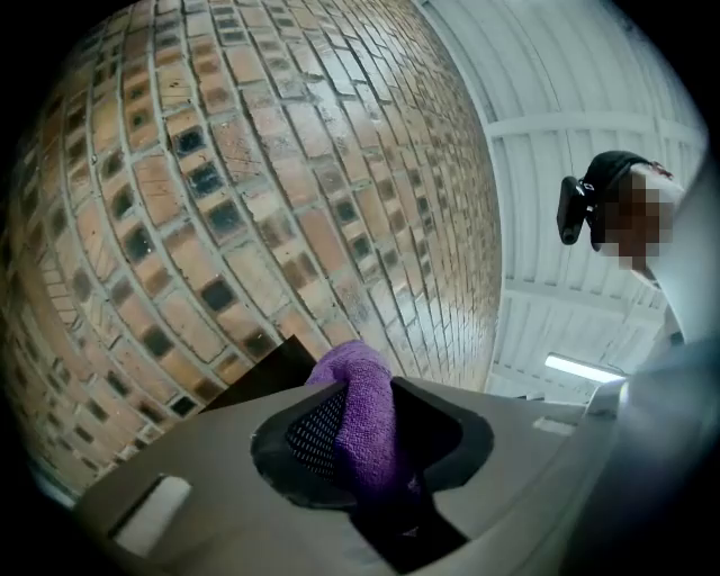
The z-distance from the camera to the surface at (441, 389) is 7.5 centimeters.
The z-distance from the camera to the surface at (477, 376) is 141.9 centimeters.
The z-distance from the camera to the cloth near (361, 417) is 8.2 centimeters.
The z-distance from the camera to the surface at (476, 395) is 6.2 centimeters.
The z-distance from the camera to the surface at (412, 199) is 39.0 centimeters.
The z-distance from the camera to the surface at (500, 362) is 231.3 centimeters.
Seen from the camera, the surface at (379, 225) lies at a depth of 34.3 centimeters.
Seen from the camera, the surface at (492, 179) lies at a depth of 82.5 centimeters.
